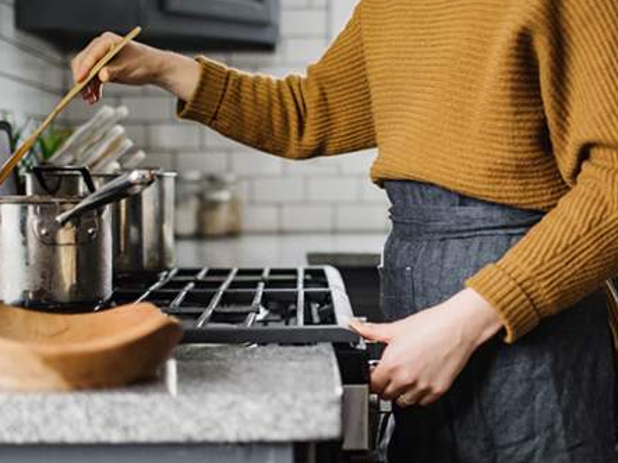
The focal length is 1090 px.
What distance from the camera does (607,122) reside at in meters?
1.17

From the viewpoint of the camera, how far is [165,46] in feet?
10.1

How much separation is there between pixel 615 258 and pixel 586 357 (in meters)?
0.19

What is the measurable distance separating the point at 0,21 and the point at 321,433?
1849 mm

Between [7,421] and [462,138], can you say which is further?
[462,138]

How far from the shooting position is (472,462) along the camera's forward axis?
1307 millimetres

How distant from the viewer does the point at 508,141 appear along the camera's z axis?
4.15 ft

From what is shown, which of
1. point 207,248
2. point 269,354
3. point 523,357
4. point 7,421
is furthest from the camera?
point 207,248

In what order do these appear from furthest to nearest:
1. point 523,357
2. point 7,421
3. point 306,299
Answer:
point 306,299 → point 523,357 → point 7,421

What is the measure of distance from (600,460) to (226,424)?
0.60m

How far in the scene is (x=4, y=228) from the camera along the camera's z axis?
3.87 feet

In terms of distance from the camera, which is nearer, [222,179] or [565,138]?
[565,138]

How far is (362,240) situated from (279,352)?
68.0 inches

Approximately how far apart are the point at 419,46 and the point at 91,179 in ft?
1.69

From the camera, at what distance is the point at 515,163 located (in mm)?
1273

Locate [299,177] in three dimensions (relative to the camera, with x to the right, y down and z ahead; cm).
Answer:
(-3, -16, 320)

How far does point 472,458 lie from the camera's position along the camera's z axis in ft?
4.28

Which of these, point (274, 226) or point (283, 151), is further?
point (274, 226)

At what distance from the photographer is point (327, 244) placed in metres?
2.68

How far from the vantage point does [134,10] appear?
8.59ft

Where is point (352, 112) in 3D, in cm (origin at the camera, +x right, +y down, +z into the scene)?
(6, -18, 163)

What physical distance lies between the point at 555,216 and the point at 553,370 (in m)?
0.21

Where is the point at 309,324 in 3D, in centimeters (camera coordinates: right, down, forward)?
(0, 11, 127)
